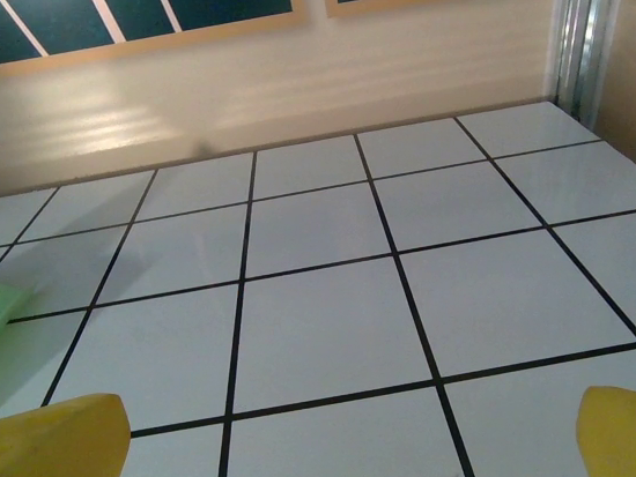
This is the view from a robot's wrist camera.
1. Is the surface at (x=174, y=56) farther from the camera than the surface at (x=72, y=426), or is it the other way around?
Between the surface at (x=174, y=56) and the surface at (x=72, y=426), the more distant from the lens is the surface at (x=174, y=56).
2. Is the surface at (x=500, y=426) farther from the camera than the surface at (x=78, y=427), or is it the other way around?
Between the surface at (x=500, y=426) and the surface at (x=78, y=427), the more distant from the lens is the surface at (x=500, y=426).
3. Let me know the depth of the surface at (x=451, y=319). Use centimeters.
The surface at (x=451, y=319) has a depth from the camera of 24.1 cm.
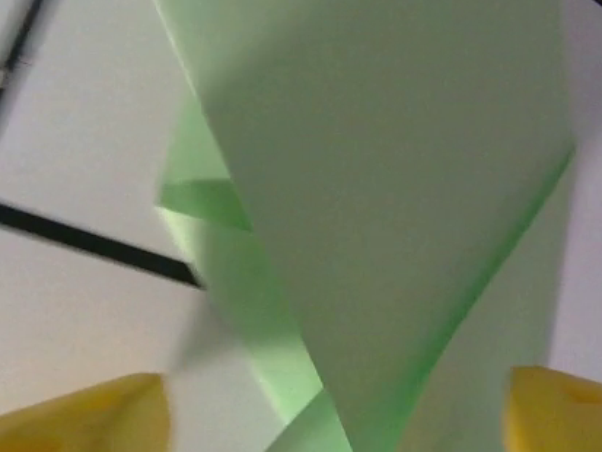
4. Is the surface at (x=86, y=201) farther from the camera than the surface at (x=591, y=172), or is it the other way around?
Between the surface at (x=86, y=201) and the surface at (x=591, y=172), the more distant from the lens is the surface at (x=591, y=172).
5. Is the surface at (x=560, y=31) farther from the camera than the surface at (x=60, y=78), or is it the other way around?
Between the surface at (x=560, y=31) and the surface at (x=60, y=78), the more distant from the lens is the surface at (x=560, y=31).
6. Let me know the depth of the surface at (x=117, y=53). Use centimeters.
The surface at (x=117, y=53) has a depth from the camera of 10.2 cm.
